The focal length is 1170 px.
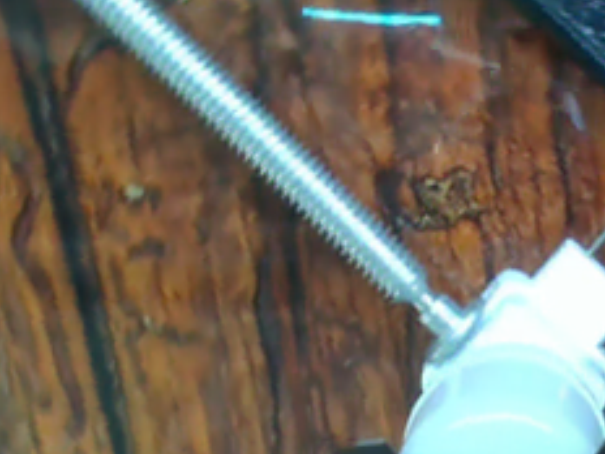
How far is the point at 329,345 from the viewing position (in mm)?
371

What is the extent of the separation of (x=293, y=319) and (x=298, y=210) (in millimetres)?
34

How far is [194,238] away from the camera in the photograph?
1.223 ft

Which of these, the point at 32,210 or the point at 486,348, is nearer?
the point at 486,348

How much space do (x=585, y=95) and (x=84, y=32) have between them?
0.151m

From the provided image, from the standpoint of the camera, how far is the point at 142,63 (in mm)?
366

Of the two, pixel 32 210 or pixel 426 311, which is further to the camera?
pixel 32 210

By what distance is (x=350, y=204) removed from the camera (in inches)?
13.48

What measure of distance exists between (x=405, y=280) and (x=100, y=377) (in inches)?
4.10

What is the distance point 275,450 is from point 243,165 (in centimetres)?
8.9

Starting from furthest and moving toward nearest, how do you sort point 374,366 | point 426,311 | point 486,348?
point 374,366 > point 426,311 > point 486,348

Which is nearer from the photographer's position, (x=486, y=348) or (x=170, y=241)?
(x=486, y=348)

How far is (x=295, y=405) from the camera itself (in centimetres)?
37.6

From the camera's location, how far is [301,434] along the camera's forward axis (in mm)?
378

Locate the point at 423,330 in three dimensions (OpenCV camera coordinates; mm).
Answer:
(37, 32, 366)

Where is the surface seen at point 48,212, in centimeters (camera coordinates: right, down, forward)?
(-7.6, -0.5, 37.9)

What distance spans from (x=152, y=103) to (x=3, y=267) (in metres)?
0.068

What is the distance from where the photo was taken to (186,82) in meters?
0.342

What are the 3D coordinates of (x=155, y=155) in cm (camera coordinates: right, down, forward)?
(-4.4, -2.2, 37.0)

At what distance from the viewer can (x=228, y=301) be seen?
1.228 ft

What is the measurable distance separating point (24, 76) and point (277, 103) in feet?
0.249

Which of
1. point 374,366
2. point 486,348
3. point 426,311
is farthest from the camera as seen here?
point 374,366

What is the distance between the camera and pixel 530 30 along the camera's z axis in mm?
345
